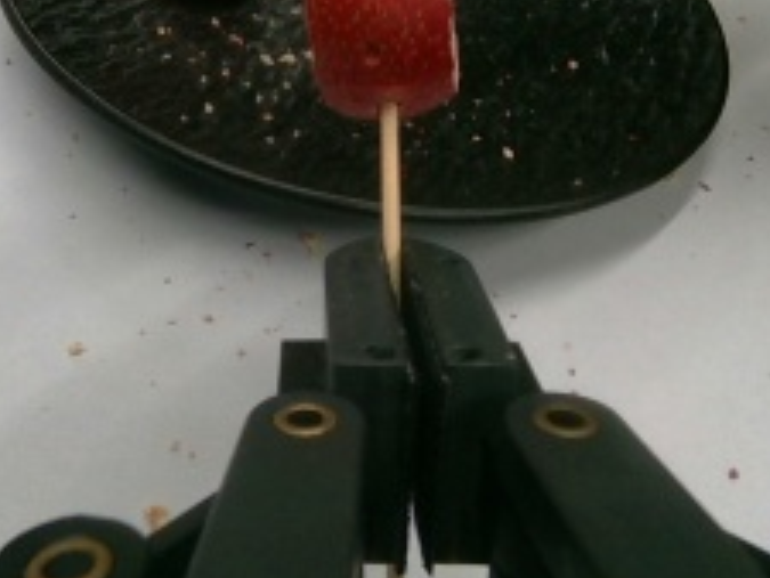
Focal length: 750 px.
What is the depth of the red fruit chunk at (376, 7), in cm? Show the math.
Actual size: about 1.9 cm
Edge pixels: (305, 12), (452, 2)
Size in pixels = sqrt((452 - 305)^2 + (12 - 2)^2) = 147 px
Depth = focal length * actual size / size in pixels = 750 * 1.9 / 147 = 9.7 cm
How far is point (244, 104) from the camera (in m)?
0.179
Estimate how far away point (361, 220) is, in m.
0.179
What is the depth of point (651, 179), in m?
0.170
